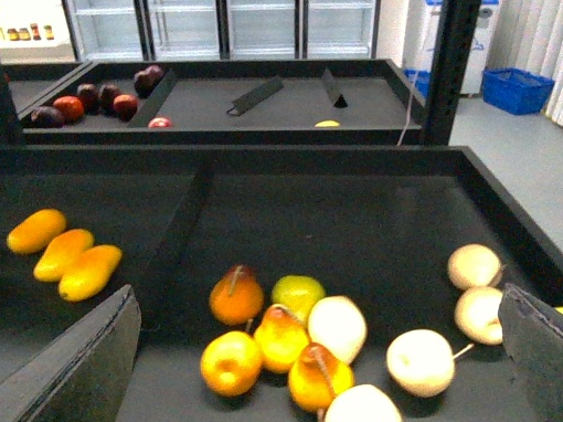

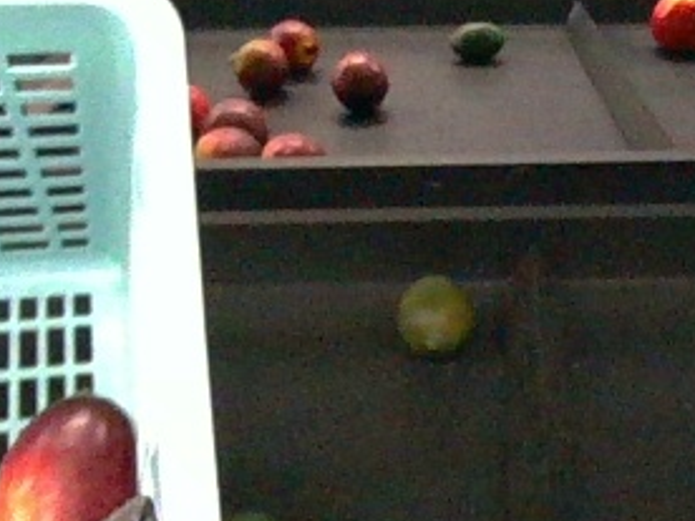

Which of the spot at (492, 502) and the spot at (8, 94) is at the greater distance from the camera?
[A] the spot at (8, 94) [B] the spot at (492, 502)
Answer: B
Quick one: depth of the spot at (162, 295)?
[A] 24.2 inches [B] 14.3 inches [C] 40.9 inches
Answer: B
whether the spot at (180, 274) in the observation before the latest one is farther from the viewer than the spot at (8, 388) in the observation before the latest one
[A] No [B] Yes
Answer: B
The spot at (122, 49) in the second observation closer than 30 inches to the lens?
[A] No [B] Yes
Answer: B
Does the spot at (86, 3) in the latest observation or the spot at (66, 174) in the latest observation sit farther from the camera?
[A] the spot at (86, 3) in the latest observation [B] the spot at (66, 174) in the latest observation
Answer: B
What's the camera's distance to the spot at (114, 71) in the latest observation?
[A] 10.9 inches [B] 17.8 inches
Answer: B
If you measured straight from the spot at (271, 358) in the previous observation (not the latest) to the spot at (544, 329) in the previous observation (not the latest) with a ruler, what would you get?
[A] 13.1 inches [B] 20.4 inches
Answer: B
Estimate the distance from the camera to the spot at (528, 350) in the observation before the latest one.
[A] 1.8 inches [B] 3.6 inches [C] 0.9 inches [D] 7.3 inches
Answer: B
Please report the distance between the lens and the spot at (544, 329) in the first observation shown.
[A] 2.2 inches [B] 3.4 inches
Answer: B
